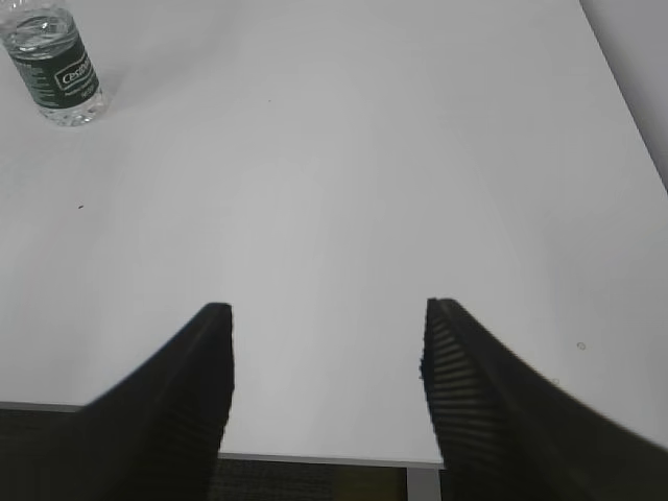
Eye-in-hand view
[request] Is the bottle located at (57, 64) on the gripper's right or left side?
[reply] left
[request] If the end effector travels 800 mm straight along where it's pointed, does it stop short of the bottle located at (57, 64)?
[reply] no
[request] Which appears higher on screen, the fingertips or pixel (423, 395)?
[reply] the fingertips
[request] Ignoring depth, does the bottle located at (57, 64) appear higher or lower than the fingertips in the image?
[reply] higher
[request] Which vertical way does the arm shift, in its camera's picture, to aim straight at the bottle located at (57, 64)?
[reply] up
